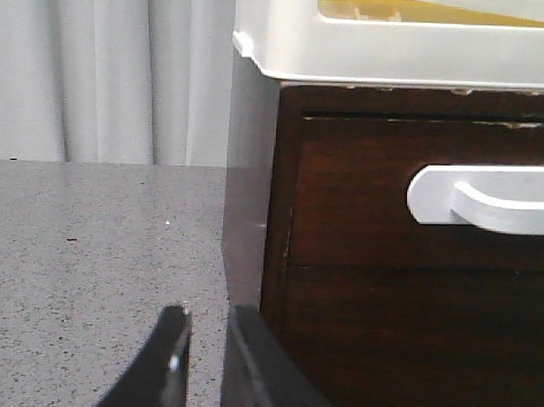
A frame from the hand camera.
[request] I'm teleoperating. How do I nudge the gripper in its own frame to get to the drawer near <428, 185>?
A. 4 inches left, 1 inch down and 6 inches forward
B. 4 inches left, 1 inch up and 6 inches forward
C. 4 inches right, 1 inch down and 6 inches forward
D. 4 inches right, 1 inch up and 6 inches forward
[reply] C
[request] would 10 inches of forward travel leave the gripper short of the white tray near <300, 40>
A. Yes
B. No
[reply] B
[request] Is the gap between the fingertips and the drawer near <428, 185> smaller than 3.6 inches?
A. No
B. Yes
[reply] A
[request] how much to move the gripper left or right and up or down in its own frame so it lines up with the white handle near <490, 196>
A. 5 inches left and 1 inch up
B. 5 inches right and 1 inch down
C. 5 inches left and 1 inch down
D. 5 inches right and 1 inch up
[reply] B
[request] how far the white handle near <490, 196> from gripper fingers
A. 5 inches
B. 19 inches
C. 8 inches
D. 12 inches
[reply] C
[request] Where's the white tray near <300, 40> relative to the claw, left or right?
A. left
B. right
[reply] B
